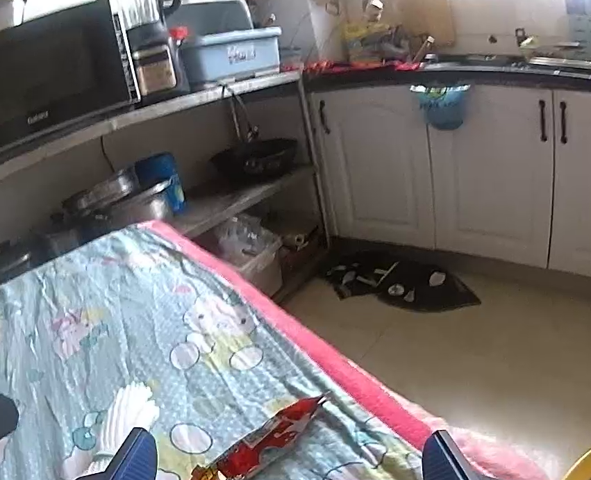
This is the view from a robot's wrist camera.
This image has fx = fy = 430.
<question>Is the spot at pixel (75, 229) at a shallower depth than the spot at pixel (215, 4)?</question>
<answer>Yes</answer>
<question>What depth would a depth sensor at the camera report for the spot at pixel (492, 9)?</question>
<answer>144.8 cm</answer>
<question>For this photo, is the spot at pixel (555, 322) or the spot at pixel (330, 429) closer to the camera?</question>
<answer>The spot at pixel (330, 429)</answer>
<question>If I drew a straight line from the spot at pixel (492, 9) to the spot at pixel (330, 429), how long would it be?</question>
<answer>181.0 cm</answer>
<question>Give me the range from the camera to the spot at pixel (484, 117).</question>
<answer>117.4 cm</answer>
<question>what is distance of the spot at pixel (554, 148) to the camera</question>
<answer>107.4 cm</answer>
